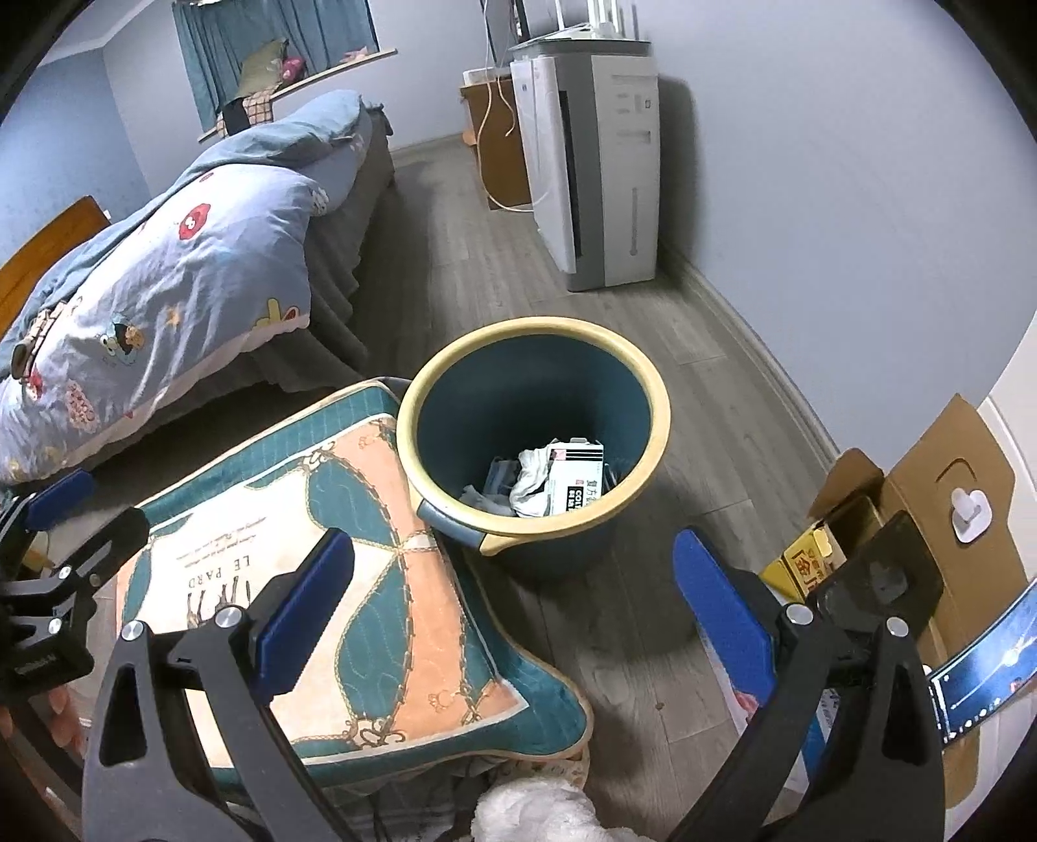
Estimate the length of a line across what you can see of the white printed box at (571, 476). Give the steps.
Real size ≈ 7.0 cm
Edge pixels: (548, 477), (605, 475)
Size in pixels = √((605 − 548)² + (477 − 475)²) = 57 px
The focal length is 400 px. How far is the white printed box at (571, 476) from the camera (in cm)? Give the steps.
Depth = focal length × real size / size in pixels = 400 × 7.0 / 57 = 49.1 cm
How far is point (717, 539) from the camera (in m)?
0.514
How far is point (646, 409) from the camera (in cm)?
37.1
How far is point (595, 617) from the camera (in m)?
0.479
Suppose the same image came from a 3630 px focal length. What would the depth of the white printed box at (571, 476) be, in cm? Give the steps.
Depth = focal length × real size / size in pixels = 3630 × 7.0 / 57 = 445.8 cm
